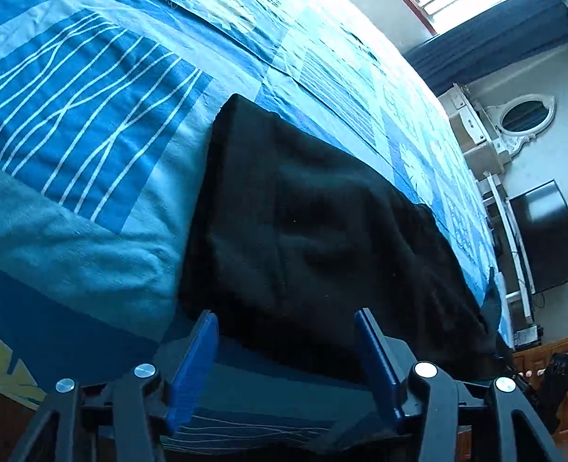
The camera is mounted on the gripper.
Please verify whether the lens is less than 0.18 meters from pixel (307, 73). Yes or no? No.
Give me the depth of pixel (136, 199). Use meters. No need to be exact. Around 0.13 meters.
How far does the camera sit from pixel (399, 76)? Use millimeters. Around 868 millimeters.
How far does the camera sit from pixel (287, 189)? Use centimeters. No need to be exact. Around 18 centimeters.
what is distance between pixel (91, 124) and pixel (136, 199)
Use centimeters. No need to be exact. Around 6 centimeters.
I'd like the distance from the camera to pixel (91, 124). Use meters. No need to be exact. Around 0.13 meters.
